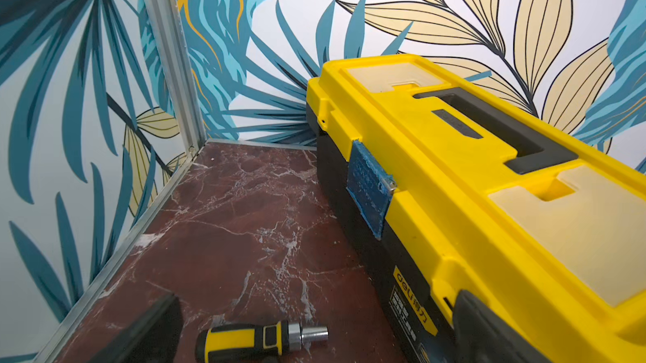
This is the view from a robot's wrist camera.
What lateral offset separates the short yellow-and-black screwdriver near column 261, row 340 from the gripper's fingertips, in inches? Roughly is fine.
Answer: left: 2 in
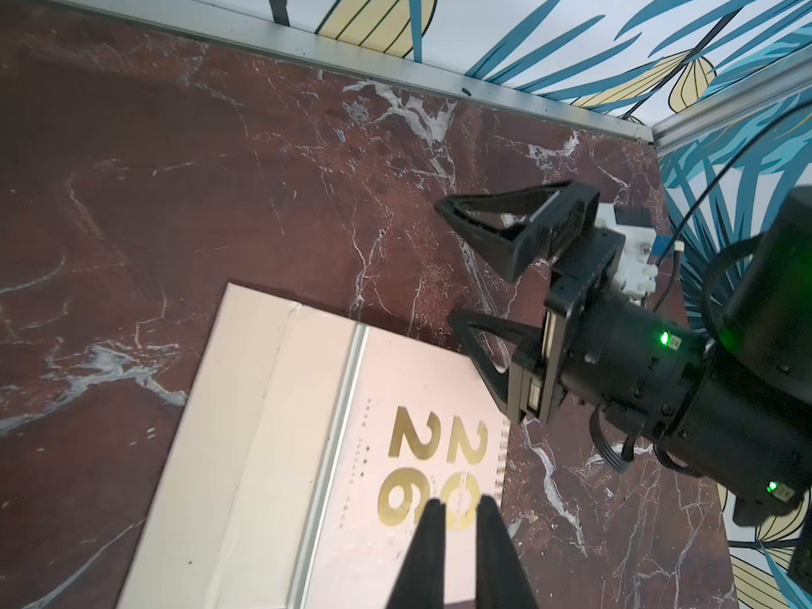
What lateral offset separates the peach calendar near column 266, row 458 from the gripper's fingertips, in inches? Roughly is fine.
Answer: left: 4 in
